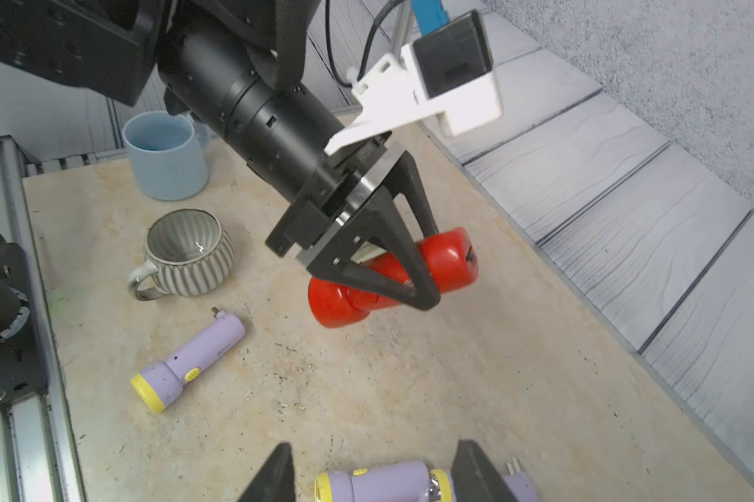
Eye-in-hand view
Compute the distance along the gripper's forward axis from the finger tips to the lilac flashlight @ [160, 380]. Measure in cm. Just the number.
20.5
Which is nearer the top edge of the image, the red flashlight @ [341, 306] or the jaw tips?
the red flashlight @ [341, 306]
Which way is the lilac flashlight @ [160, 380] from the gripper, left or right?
left
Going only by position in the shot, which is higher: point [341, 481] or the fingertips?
the fingertips
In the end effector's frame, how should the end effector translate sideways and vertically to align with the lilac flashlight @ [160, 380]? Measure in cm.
23.0 to the left; 18.8 down
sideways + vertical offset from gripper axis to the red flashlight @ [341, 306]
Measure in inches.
1.2 to the left; 2.4 down
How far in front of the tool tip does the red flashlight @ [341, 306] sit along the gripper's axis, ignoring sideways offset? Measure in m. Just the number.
0.150
